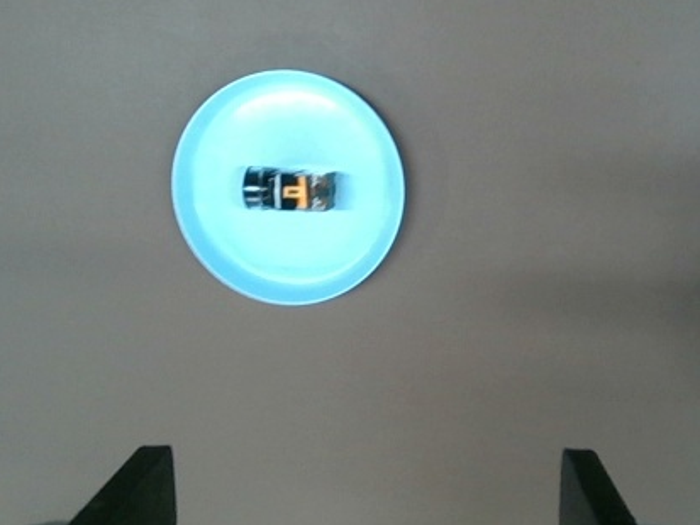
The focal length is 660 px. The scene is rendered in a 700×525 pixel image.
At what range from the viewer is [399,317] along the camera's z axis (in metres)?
0.546

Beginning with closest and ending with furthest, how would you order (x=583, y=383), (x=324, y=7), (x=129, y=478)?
1. (x=129, y=478)
2. (x=324, y=7)
3. (x=583, y=383)

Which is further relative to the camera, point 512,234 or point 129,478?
point 512,234

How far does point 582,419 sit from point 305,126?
1.085ft

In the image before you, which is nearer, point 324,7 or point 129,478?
point 129,478

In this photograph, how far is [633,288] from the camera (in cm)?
50.6

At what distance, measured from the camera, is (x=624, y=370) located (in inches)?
20.60

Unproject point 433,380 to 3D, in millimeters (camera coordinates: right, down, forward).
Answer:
(71, 99, 554)

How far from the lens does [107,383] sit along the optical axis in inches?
23.85

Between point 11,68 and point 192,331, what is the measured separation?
0.851ft

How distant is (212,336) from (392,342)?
0.508 feet

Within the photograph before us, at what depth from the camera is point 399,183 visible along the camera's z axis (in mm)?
503

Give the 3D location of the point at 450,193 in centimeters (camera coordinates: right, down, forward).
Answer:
(8.0, -5.4, 51.4)

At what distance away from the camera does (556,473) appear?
1.821ft

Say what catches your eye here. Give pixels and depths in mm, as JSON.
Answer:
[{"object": "blue plate", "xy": [226, 249], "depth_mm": 550}, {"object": "orange switch", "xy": [288, 190], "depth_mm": 497}]

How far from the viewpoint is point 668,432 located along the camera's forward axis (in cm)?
52.9

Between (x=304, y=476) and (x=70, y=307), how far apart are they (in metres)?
0.252

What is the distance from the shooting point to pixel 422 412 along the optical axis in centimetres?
56.2
